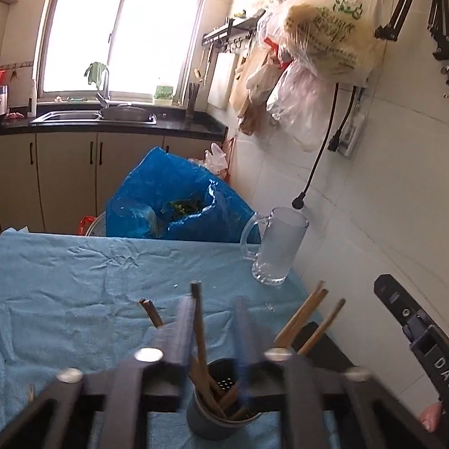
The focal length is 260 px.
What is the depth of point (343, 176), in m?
0.588
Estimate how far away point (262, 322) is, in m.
0.456
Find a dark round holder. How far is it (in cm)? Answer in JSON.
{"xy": [205, 425], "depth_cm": 23.5}
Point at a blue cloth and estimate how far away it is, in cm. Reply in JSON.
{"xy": [49, 304], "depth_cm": 37.4}
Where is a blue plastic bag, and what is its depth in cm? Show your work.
Pixel: (142, 210)
Endpoints: (117, 191), (241, 197)
Span in pixels = √((241 − 117)² + (197 − 191)²) = 124 px
Real span ≈ 38.7 cm
Distance from the camera = focal length × real span / span in pixels = 260 × 38.7 / 124 = 81.1 cm
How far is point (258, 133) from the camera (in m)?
1.025
